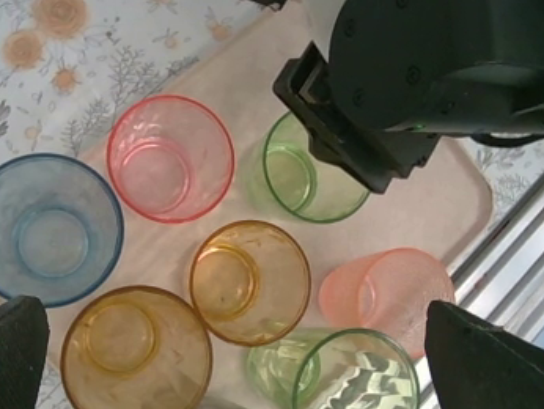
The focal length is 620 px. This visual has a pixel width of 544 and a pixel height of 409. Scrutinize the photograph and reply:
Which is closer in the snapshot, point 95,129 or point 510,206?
point 95,129

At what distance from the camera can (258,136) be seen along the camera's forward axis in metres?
0.51

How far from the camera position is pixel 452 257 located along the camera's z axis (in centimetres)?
55.8

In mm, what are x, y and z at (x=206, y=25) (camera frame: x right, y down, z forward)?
(-54, -147, 512)

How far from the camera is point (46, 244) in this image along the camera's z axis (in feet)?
1.17

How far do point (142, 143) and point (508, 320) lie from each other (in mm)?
366

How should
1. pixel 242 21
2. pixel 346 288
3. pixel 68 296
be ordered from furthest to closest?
pixel 242 21 → pixel 346 288 → pixel 68 296

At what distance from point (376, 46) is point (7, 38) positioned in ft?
1.11

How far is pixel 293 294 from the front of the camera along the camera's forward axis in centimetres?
43.1

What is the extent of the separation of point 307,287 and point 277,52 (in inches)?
8.40

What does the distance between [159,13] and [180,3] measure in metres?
0.02

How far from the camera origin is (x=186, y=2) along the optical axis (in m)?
0.51

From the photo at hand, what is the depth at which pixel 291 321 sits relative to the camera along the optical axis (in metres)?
0.41

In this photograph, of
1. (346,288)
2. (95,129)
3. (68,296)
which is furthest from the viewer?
(95,129)

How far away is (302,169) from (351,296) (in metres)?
0.12

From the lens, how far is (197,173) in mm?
468

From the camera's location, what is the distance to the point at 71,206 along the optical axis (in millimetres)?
358

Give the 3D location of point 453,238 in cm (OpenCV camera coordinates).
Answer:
(16.1, 3.1, 56.1)

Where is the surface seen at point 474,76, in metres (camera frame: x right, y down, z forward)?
(0.066, -0.042, 0.210)

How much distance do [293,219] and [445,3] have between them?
12.63 inches

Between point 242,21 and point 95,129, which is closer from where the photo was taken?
point 95,129

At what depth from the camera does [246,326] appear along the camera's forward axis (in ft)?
1.49

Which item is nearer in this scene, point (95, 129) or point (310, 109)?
point (310, 109)
